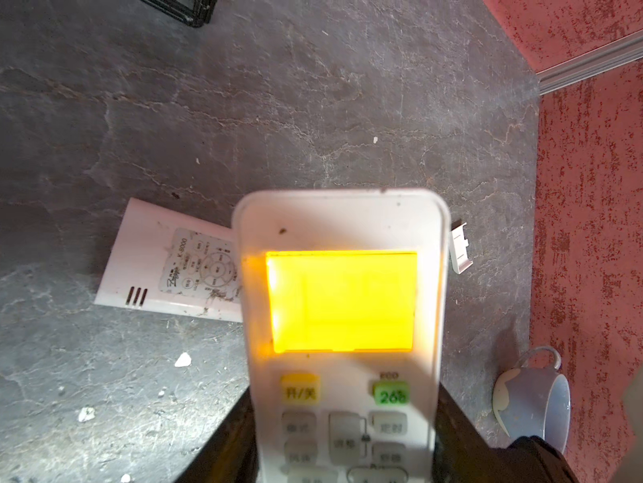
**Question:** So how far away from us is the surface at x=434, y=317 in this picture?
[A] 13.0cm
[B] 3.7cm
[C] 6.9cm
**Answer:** C

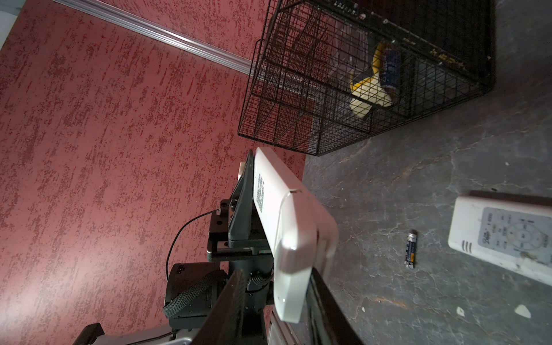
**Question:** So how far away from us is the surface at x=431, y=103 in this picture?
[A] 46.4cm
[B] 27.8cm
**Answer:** B

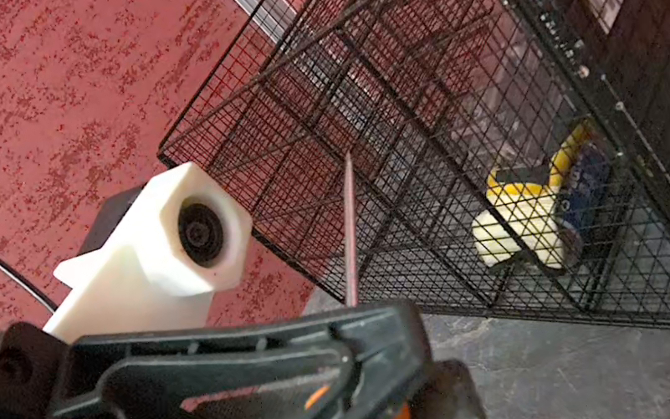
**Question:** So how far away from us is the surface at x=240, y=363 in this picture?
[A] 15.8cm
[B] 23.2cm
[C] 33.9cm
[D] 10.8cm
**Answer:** D

